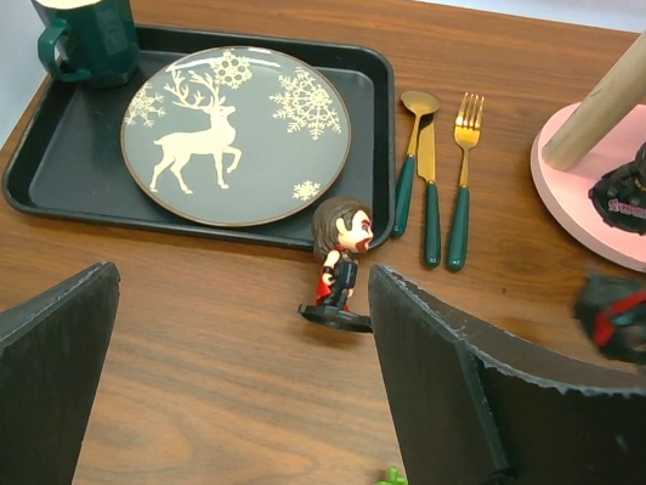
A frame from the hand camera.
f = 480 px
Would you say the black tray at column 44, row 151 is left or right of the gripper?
Left.
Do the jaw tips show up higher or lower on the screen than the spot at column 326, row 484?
Higher.
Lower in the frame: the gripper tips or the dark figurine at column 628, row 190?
The gripper tips.
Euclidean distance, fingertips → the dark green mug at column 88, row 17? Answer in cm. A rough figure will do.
35 cm.
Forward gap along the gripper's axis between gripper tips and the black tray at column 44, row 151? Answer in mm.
254 mm.
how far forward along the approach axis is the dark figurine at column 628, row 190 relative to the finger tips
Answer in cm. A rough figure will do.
18 cm.
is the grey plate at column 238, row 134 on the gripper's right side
No.
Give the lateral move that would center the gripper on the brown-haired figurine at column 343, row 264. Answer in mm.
Right by 62 mm.
